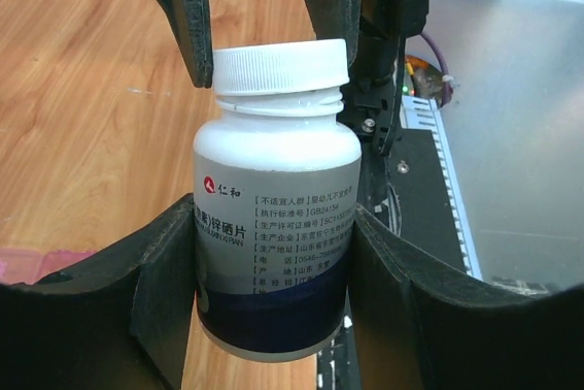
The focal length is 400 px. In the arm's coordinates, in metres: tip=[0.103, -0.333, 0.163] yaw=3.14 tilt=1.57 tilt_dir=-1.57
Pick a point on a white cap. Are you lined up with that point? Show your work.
White cap: pixel (296, 66)
Going straight down, the gripper lands at: (274, 207)
Offset right in the image ~ -0.001 m
Offset up in the image ~ 0.000 m
Image right, in the arm's axes = (cos(yaw), sin(yaw)) = (cos(3.14), sin(3.14)) = (-1.000, 0.002)
Image up, in the arm's axes = (-sin(yaw), cos(yaw)) = (-0.002, -1.000)
Move = offset right * image right + offset up * image up = -0.001 * (-1.000, 0.002) + 0.000 * (-0.002, -1.000) = (0.001, 0.000) m
Target = tip + move = (0.103, -0.333) + (0.001, 0.000) = (0.104, -0.333) m
Length of the move = sqrt(0.001**2 + 0.000**2) = 0.001 m
Lined up (within 0.02 m)? 0.001 < 0.02, so yes
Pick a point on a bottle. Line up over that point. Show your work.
Bottle: pixel (277, 163)
Going straight down, the gripper lands at: (274, 207)
Offset right in the image ~ -0.004 m
Offset up in the image ~ -0.019 m, ignoring height (the point only appears above the landing spot because of the viewpoint)
Image right, in the arm's axes = (cos(yaw), sin(yaw)) = (cos(3.14), sin(3.14)) = (-1.000, 0.002)
Image up, in the arm's axes = (-sin(yaw), cos(yaw)) = (-0.002, -1.000)
Move = offset right * image right + offset up * image up = -0.004 * (-1.000, 0.002) + (-0.019) * (-0.002, -1.000) = (0.004, 0.019) m
Target = tip + move = (0.103, -0.333) + (0.004, 0.019) = (0.107, -0.314) m
Length of the move = sqrt(0.004**2 + 0.019**2) = 0.019 m
Lined up already (within 0.02 m)? 0.019 < 0.02, so yes
